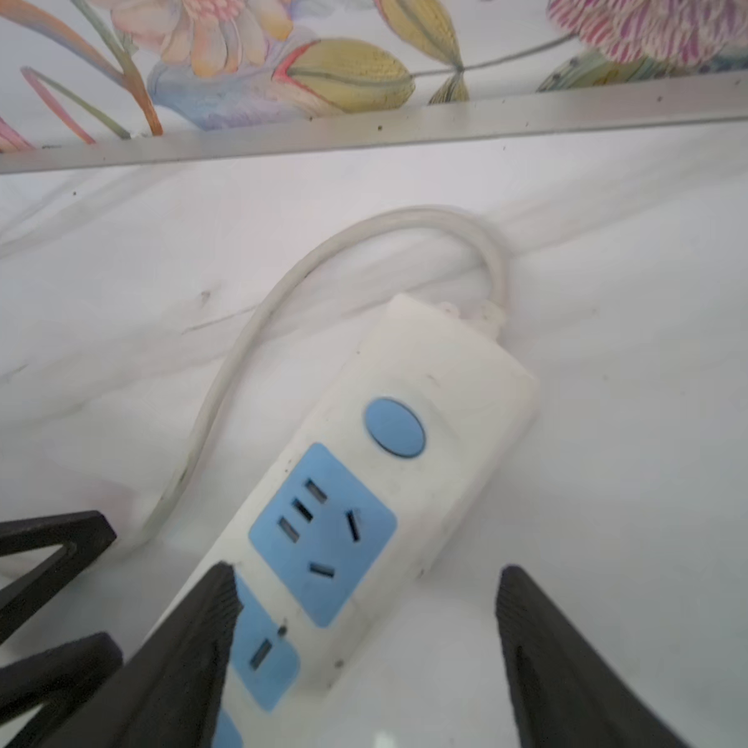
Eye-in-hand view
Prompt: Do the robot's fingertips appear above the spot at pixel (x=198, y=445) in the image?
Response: no

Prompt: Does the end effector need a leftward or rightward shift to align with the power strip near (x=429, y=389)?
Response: right

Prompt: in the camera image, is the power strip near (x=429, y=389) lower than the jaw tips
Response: no

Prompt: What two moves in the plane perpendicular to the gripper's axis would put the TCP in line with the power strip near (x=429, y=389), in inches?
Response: 0.6 right / 1.1 up

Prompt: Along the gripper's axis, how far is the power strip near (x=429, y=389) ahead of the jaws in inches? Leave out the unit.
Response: 1.5

